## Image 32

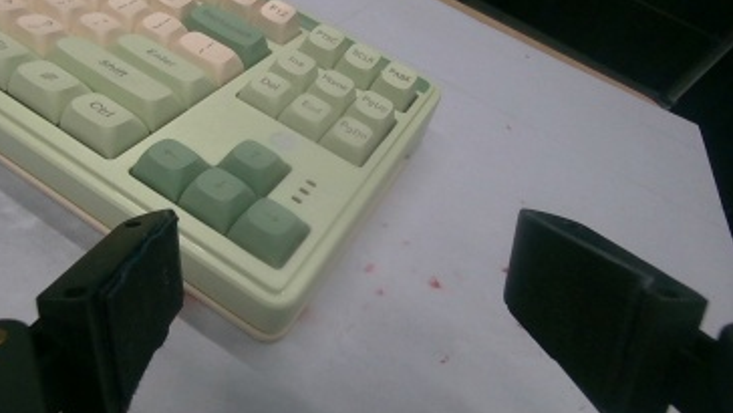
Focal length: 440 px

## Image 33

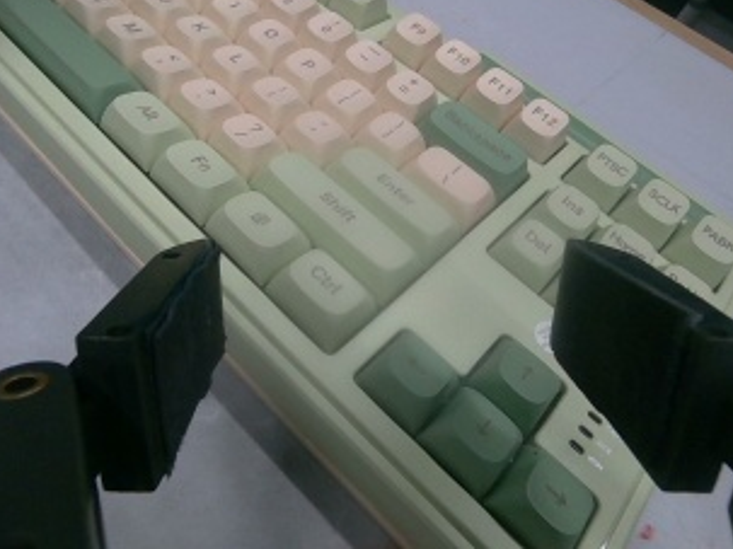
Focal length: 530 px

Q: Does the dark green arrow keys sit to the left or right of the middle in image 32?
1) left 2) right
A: 1)
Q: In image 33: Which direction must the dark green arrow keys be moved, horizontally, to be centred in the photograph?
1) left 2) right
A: 1)
